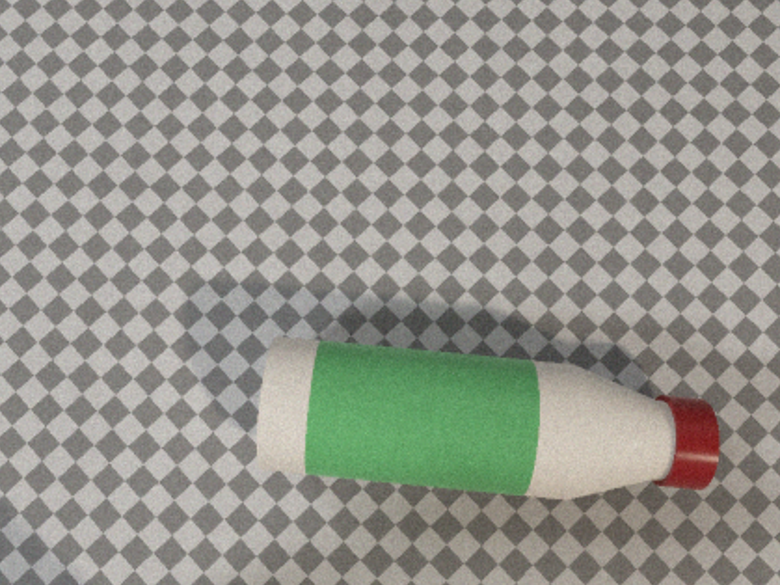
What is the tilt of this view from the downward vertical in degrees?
10
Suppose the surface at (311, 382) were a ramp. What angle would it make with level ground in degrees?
18
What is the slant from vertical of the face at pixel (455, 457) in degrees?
59
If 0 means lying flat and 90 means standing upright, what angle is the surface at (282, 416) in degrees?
11
